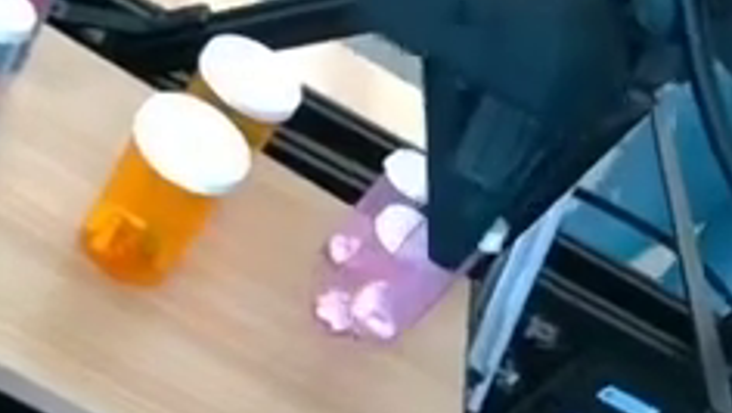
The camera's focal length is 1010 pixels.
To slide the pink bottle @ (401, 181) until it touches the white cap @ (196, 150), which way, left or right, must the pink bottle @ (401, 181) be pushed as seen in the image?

Left.

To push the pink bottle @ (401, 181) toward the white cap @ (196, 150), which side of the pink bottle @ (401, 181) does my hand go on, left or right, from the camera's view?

Right.

